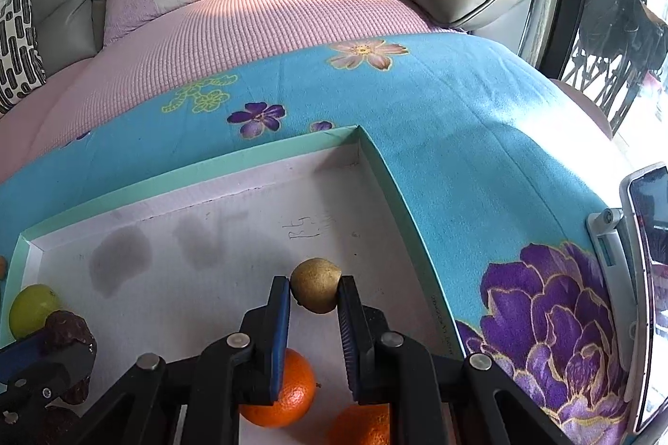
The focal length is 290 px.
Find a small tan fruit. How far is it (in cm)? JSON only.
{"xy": [315, 278], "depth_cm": 11.5}
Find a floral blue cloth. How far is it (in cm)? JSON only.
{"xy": [498, 167], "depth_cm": 16.6}
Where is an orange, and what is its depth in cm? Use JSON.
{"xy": [299, 384], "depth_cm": 9.5}
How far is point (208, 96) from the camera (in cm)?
25.7
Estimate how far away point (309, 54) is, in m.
0.274
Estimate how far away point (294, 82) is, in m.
0.246
